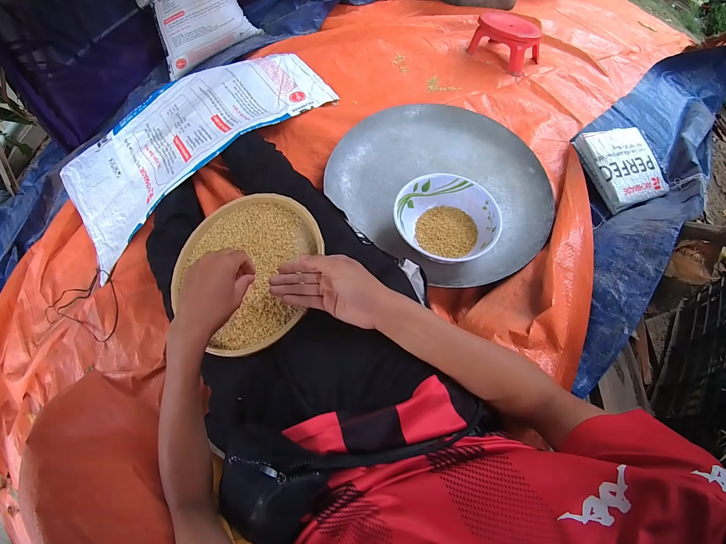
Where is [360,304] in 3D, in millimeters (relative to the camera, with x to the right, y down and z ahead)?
(-2, 36, 365)

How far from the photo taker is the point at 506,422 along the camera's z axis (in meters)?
0.371

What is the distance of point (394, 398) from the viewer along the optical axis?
1.123 ft

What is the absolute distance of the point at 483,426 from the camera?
0.347 metres

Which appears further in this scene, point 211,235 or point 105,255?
point 105,255

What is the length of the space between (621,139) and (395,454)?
0.870 m

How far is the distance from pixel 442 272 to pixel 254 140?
50.8 cm

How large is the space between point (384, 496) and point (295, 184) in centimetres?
49.2

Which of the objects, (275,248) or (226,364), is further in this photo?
(275,248)

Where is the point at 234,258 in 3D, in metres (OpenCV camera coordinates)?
(-0.151, -0.015, 0.359)

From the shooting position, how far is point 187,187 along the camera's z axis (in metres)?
0.699

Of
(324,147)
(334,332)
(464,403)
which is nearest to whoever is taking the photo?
(464,403)

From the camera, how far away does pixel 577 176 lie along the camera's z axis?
1.851 feet

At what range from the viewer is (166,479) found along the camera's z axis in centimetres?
27.1

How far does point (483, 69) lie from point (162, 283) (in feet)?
3.345

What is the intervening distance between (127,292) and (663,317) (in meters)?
1.206

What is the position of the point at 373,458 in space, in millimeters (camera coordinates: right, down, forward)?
(9, 194, 297)

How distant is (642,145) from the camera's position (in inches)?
22.27

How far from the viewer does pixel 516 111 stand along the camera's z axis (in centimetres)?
72.4

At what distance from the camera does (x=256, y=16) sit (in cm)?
105.6

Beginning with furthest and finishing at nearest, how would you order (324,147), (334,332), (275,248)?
(324,147) → (275,248) → (334,332)

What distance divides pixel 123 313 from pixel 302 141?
0.600 metres

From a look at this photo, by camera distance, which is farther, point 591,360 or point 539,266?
point 539,266
